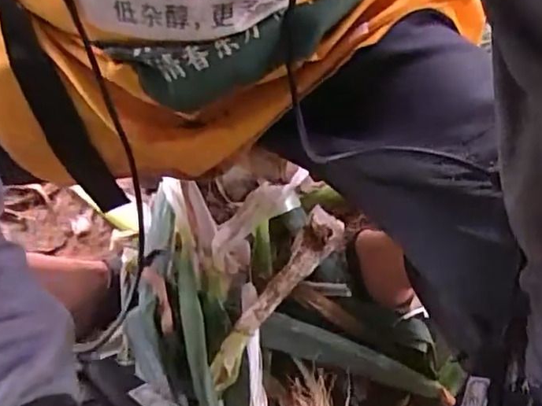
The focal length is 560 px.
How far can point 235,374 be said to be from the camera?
2.208ft

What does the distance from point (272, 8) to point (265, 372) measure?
45.6 centimetres

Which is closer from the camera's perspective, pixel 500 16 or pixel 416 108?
pixel 500 16

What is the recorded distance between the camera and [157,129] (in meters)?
0.472

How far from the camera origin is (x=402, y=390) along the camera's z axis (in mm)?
711

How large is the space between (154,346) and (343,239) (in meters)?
0.281

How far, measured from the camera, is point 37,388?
259mm

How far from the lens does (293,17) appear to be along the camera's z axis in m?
0.411

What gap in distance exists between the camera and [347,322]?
28.95 inches

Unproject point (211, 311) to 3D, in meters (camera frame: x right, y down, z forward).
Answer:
(-0.072, 0.138, 0.723)

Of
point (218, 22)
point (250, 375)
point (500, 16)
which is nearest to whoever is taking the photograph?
point (500, 16)

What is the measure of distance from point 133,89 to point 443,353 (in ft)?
1.593

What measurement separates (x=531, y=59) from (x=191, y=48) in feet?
0.773

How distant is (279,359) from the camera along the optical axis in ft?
2.326

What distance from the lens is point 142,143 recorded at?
47.5cm

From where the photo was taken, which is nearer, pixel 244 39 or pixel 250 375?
pixel 244 39

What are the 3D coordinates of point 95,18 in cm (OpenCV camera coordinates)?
(-12.1, -13.0, 41.9)

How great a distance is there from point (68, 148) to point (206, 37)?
7.37 inches

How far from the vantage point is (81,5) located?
415 millimetres

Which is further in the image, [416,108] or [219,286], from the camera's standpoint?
[219,286]

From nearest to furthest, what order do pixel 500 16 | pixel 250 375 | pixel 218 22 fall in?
pixel 500 16 < pixel 218 22 < pixel 250 375

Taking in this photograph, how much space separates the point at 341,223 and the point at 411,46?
373 millimetres

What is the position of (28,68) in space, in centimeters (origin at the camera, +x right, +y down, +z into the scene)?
(-18.5, -10.5, 46.8)
